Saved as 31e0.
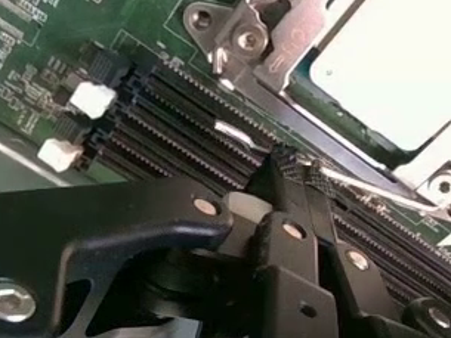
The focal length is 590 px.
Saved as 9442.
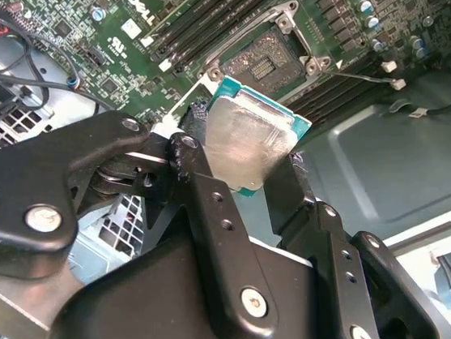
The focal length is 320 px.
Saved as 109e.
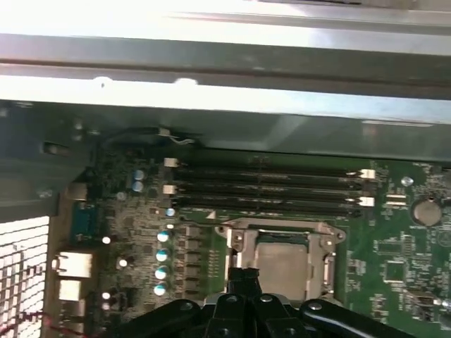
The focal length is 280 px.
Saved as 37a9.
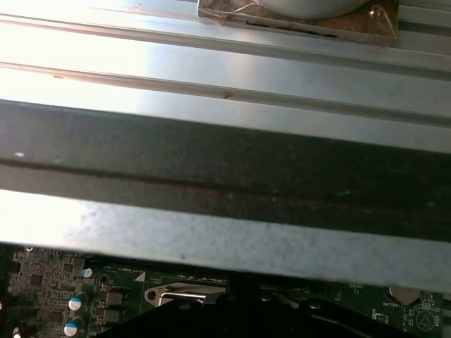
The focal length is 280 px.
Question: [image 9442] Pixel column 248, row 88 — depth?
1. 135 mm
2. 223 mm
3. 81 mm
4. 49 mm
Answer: 1.

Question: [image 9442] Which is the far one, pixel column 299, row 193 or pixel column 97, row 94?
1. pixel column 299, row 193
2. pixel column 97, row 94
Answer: 2.

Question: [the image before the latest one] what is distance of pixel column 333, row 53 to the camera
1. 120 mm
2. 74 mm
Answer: 2.

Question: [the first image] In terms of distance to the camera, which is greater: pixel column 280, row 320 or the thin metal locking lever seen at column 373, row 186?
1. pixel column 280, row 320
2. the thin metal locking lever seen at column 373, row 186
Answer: 2.

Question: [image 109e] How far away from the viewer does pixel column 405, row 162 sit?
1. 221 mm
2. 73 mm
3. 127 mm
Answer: 1.

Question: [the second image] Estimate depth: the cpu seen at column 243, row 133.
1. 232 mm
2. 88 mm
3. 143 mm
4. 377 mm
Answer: 3.

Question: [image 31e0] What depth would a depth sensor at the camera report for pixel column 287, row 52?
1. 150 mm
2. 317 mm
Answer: 1.

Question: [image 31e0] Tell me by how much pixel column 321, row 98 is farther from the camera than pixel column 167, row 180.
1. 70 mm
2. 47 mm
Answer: 2.

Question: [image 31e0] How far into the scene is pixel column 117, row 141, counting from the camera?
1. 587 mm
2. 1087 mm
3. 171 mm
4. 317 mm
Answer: 3.

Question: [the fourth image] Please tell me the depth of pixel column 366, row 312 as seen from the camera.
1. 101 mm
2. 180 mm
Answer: 2.

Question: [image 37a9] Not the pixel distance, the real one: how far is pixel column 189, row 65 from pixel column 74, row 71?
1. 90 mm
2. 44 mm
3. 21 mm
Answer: 1.

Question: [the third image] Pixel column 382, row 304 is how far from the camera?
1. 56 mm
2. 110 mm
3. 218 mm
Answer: 3.

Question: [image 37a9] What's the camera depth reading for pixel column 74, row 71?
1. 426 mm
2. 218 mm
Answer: 2.

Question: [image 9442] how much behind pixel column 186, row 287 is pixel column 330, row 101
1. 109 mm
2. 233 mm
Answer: 2.

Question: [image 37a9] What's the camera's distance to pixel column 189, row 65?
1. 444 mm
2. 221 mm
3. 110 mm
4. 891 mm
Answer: 2.

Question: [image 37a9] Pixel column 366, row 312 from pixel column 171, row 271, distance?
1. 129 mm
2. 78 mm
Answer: 1.

